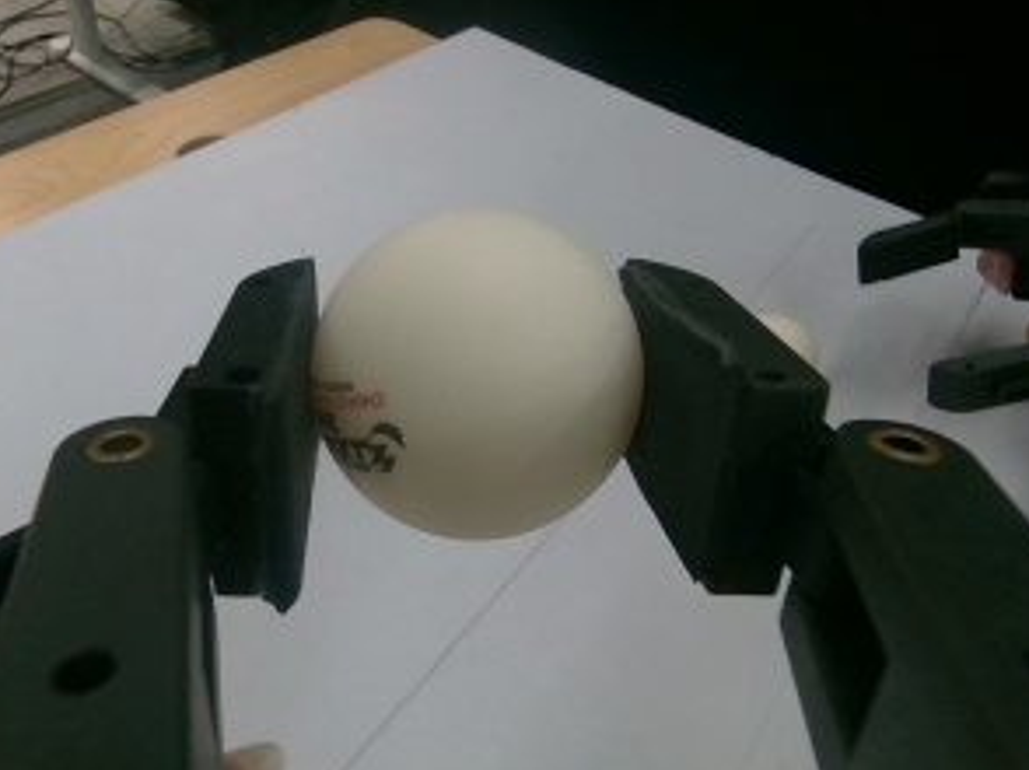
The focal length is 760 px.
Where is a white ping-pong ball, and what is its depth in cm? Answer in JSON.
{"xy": [477, 344], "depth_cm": 9.5}
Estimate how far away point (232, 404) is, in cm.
8.0
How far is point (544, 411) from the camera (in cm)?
9.6
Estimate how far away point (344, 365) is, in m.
0.101
